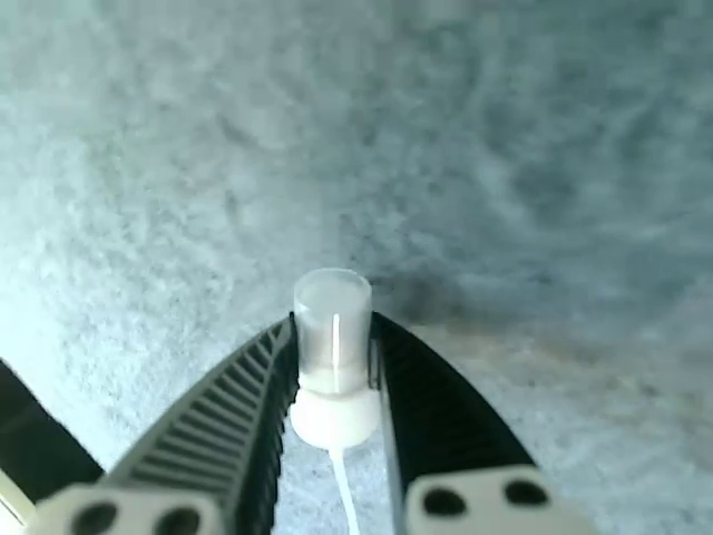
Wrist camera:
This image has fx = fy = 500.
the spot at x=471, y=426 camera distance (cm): 9.0
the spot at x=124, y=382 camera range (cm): 26.1
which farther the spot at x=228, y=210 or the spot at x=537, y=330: spot at x=228, y=210
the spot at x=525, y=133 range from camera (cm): 9.4
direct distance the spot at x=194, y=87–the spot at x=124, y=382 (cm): 18.2
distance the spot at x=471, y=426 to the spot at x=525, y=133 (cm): 5.5
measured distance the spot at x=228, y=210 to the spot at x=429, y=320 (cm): 6.9
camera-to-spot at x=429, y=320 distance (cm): 12.9
